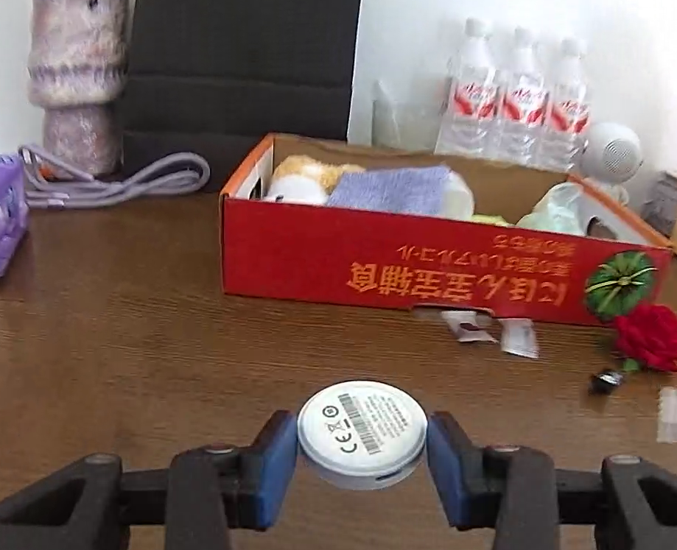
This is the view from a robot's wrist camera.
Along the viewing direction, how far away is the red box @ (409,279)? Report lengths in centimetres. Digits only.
37
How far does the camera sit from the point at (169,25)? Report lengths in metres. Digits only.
0.54
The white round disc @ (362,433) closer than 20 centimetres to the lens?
yes
